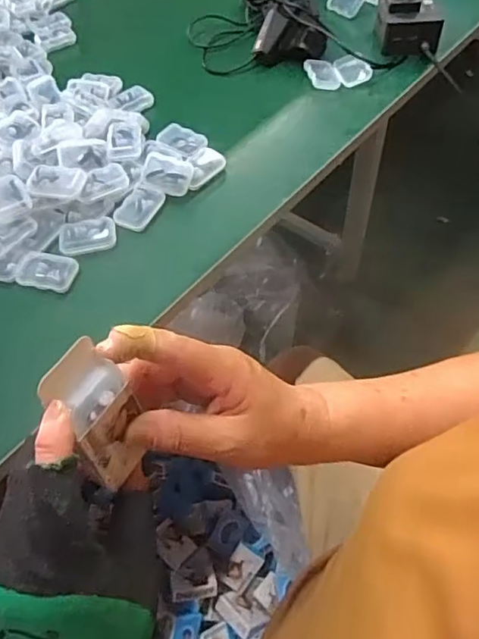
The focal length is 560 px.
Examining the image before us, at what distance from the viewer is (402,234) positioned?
4.740ft

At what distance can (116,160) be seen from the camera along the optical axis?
58.0cm

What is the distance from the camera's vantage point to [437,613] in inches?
9.06

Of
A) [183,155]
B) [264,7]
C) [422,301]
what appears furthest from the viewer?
[422,301]

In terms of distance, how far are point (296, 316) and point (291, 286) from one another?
88 mm

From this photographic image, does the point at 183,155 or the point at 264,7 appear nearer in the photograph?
the point at 183,155

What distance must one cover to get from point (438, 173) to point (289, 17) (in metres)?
1.00

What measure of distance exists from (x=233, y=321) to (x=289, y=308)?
178 millimetres

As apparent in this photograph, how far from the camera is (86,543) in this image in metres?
0.28

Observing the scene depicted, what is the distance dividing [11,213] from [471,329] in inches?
42.62

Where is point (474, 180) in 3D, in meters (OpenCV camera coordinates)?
(0.646, -0.396, 1.544)

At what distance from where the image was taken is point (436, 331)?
1.29 metres

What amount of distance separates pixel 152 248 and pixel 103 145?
0.12 metres

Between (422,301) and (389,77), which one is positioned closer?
(389,77)

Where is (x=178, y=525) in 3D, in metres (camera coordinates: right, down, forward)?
(-0.089, 0.282, 0.799)

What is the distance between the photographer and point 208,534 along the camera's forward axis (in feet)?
2.65

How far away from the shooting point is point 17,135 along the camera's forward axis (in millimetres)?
590

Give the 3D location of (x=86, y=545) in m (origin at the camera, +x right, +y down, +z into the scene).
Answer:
(-0.077, 0.110, 0.282)

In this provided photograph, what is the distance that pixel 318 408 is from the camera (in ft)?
1.18

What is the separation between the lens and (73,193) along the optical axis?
52.9 centimetres

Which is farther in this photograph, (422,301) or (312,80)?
(422,301)

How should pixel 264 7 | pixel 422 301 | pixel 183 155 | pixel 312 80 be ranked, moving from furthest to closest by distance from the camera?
pixel 422 301 → pixel 264 7 → pixel 312 80 → pixel 183 155

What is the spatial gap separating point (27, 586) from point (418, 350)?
43.36 inches
